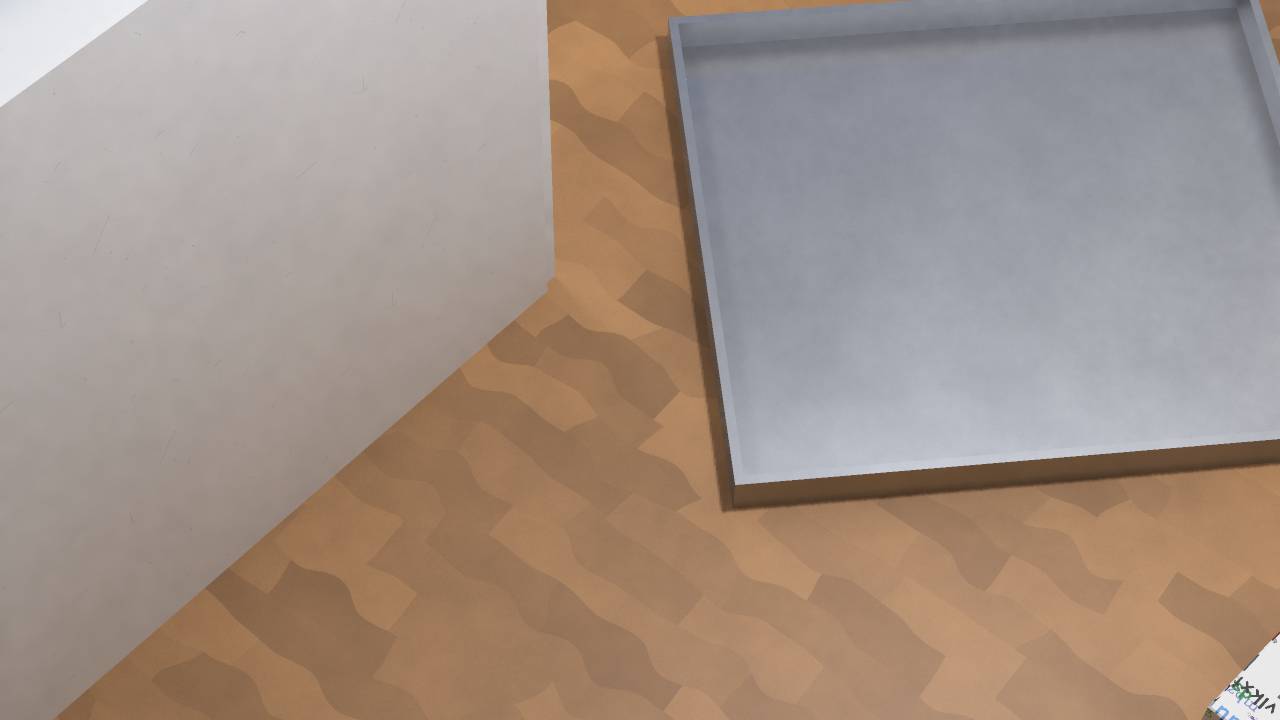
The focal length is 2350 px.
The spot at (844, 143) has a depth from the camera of 115.9 cm.
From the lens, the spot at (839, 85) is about 117.8 cm away.
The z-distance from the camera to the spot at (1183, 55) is 119.2 cm.
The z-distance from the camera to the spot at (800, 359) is 109.1 cm.
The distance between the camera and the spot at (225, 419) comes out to 95.0 cm.
